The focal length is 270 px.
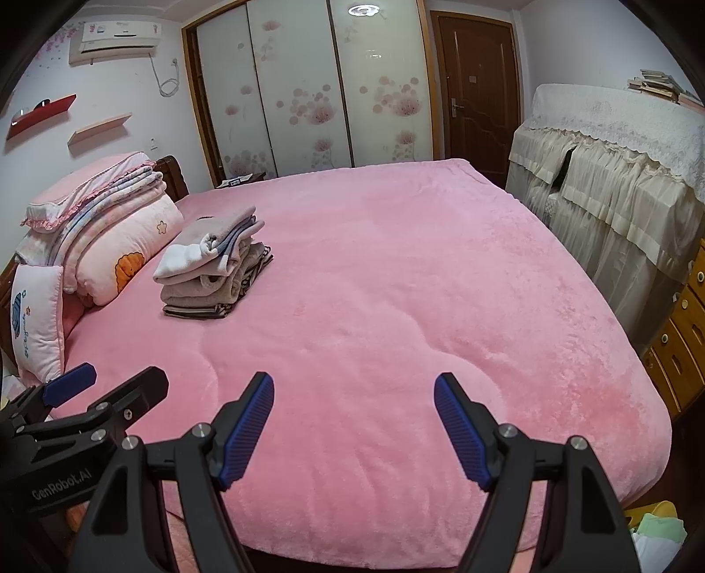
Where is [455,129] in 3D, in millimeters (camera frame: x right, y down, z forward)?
(1073, -1840, 2275)

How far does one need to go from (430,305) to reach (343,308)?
0.163 meters

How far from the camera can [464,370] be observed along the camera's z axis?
14.57 inches

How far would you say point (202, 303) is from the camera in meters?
0.562

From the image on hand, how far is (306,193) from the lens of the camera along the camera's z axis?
47.38 inches

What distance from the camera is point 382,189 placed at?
3.563 ft

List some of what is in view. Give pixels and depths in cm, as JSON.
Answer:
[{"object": "brown wooden door", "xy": [477, 88], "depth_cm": 190.9}]

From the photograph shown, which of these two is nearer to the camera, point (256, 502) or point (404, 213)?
point (256, 502)

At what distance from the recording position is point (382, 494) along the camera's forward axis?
25.3 cm

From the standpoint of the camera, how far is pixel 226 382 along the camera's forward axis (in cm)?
40.5

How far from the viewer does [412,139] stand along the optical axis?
1.916m

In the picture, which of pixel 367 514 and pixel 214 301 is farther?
pixel 214 301

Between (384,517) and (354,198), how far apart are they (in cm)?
104.9

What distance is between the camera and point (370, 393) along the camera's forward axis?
364mm

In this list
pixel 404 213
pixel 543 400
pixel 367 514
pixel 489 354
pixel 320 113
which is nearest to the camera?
pixel 367 514

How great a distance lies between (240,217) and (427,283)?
440mm

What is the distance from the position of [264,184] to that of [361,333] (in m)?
1.473

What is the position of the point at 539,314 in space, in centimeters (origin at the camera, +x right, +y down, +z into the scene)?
(34.7, 2.1, 41.7)
